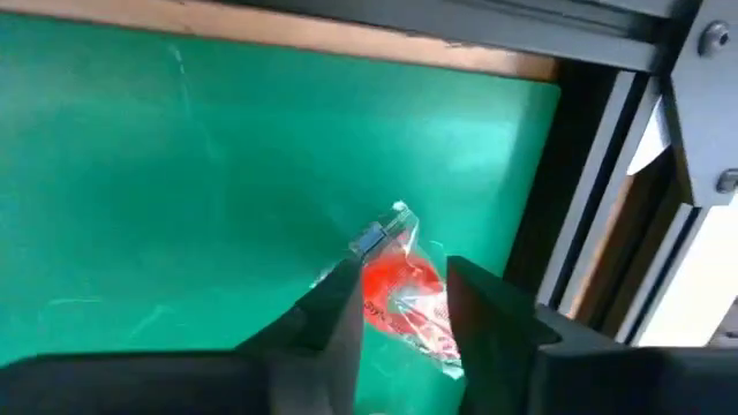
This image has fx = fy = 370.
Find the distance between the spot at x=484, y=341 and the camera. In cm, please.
Looks like 7.9 cm.
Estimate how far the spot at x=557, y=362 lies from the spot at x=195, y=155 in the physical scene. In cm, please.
8.6 cm
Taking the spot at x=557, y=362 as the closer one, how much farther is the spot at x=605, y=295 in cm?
Something like 10.4 cm.
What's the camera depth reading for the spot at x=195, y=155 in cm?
About 9.0 cm from the camera.
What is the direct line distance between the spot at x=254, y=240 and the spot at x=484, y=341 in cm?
It comes to 6.5 cm.
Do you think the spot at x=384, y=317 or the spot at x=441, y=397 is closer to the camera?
The spot at x=384, y=317 is nearer.
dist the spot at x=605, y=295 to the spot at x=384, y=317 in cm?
Roughly 10.8 cm.
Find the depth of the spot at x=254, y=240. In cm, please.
I'd say 10.5 cm.
